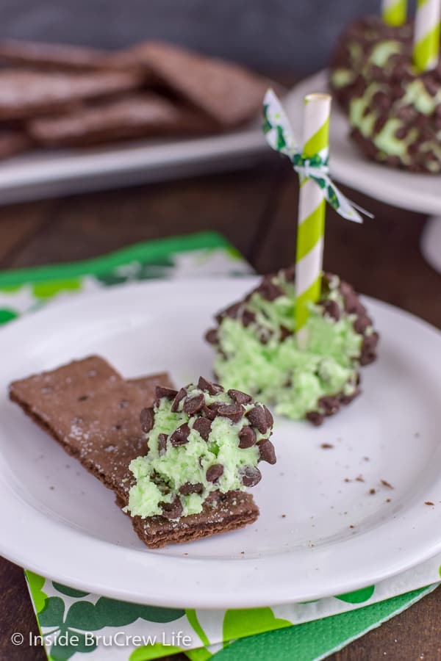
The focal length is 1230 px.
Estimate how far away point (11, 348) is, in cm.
31.2
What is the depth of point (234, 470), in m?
0.252
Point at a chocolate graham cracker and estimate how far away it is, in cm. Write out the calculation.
Pixel: (117, 440)
Edges: (40, 374), (217, 532)
Size in the image = sqrt((217 - 40)^2 + (532 - 374)^2) = 237 px
Physical size ≈ 5.4 cm
Depth = focal length * physical size / size in the image = 1230 * 5.4 / 237 = 28.0 cm
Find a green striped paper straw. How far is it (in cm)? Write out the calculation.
Pixel: (311, 208)
Edges: (300, 330), (317, 94)
Size in the image = sqrt((317 - 300)^2 + (330 - 94)^2) = 237 px
Physical size ≈ 5.6 cm
Depth = focal length * physical size / size in the image = 1230 * 5.6 / 237 = 29.1 cm
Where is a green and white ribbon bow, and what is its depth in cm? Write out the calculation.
Pixel: (301, 163)
Edges: (263, 101), (357, 222)
Size in the image = sqrt((357 - 263)^2 + (222 - 101)^2) = 153 px
Physical size ≈ 3.6 cm
Depth = focal length * physical size / size in the image = 1230 * 3.6 / 153 = 28.9 cm
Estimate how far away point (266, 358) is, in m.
0.302
